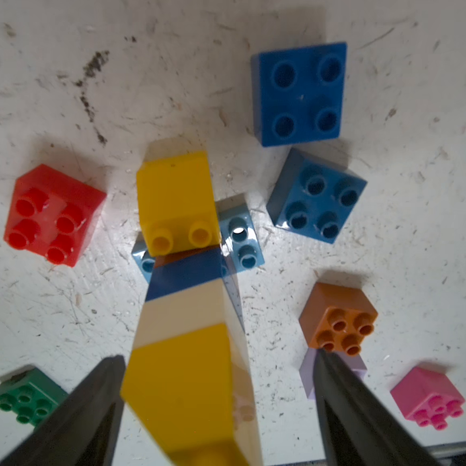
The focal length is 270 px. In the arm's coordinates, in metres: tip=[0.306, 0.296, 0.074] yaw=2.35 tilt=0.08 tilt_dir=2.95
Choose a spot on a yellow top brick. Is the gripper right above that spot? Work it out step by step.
Yellow top brick: pixel (182, 384)
Spot straight below the gripper: (210, 262)
Offset right in the image ~ -0.010 m
Offset up in the image ~ 0.020 m (measured in the arm's xy plane; from this camera angle, the point appears below the landing spot)
Image right, in the arm's axes = (cos(yaw), sin(yaw)) = (cos(2.35), sin(2.35)) = (-0.703, 0.711)
Image up, in the arm's axes = (-sin(yaw), cos(yaw)) = (-0.711, -0.703)
Move = offset right * image right + offset up * image up = -0.010 * (-0.703, 0.711) + 0.020 * (-0.711, -0.703) = (-0.007, -0.021) m
Target = tip + move = (0.306, 0.296) + (-0.007, -0.021) = (0.299, 0.275) m
Distance to move = sqrt((-0.007)**2 + (-0.021)**2) = 0.022 m
Lined up (within 0.02 m)? 0.022 >= 0.02, so no
